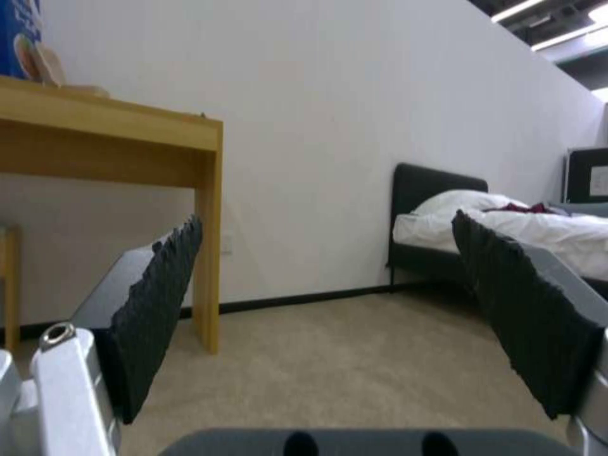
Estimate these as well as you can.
Q1. Which lies at a shorter distance from the camera: the surface at <415, 80> or the surface at <384, 407>? Reply in plain English.
A1. The surface at <384, 407>, by the look of it.

Q2. Tell me which of the surface at <449, 271> and the surface at <82, 38> sits nearer to the lens. Reply in plain English.
A2. The closer one is the surface at <82, 38>.

Q3. Please determine how far apart the surface at <415, 80> and the surface at <52, 200> are. Reply in plain English.
A3. Best guess: 2.56 metres.

Q4. Taking 5 metres as the threshold, is the surface at <311, 201> beyond it from the camera? Yes or no?
A4. no

